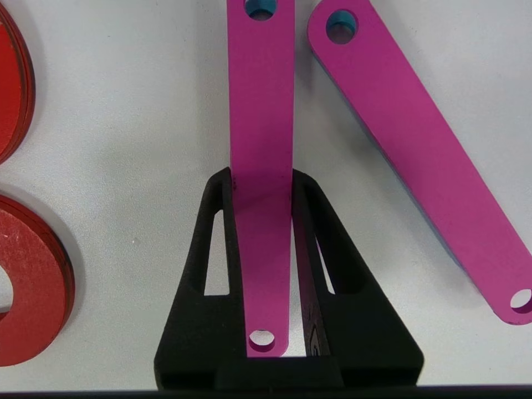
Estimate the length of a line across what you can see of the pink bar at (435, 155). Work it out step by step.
True size: about 2.0 cm
Edges: (401, 178), (458, 141)
Size in pixels = sqrt((458 - 401)^2 + (178 - 141)^2) = 68 px
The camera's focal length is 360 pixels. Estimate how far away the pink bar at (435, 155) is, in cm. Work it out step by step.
Depth = focal length * true size / size in pixels = 360 * 2.0 / 68 = 10.6 cm
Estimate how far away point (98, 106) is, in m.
0.123
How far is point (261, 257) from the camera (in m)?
0.120
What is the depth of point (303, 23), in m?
0.113
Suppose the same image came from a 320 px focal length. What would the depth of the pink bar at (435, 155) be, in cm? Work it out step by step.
Depth = focal length * true size / size in pixels = 320 * 2.0 / 68 = 9.4 cm
